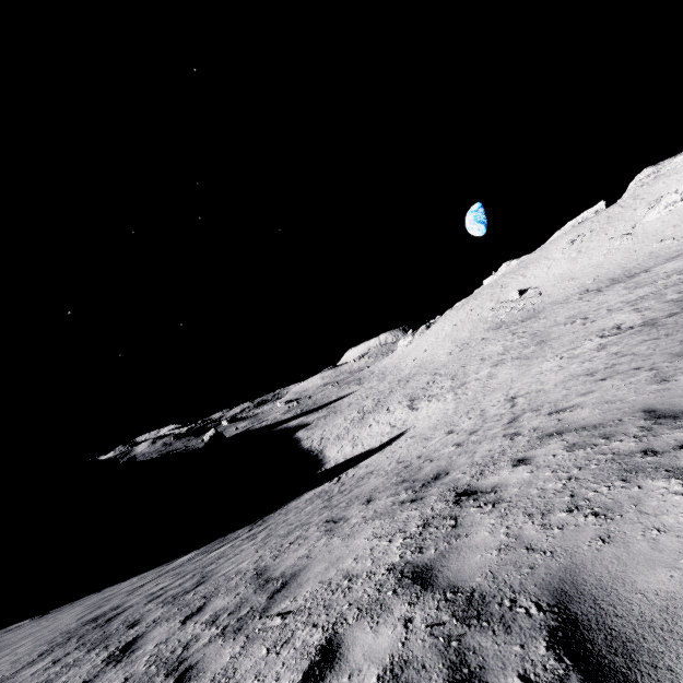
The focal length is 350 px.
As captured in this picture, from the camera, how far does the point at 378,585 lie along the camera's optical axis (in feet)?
12.1

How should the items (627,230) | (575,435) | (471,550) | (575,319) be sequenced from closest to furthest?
(471,550) → (575,435) → (575,319) → (627,230)

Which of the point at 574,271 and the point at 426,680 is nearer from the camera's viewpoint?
the point at 426,680

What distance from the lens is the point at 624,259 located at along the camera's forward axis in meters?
41.2

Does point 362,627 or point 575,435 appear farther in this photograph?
point 575,435

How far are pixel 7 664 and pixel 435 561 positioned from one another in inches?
437

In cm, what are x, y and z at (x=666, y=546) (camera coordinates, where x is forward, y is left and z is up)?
(239, -223, -142)

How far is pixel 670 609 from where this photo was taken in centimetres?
195

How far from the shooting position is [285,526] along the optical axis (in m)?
11.7

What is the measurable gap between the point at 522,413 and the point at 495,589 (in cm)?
867

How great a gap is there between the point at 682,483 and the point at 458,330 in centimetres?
6194

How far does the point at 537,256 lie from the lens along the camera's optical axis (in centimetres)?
6352

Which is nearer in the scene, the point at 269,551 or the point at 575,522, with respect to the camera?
the point at 575,522

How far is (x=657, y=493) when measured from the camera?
3.02 metres

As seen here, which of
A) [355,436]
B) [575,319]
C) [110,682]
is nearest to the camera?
[110,682]

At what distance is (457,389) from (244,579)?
26.6 metres

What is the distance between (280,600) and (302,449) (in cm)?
4005

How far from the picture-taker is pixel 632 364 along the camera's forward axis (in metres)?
8.97

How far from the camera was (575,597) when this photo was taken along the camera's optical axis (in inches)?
92.0

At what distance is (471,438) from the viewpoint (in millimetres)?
10705

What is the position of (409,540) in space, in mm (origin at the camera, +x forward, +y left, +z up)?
(4521, -876, -2573)

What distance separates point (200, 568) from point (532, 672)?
1134 centimetres

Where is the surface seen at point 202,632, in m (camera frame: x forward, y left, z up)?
(4.77, 1.88, -3.94)
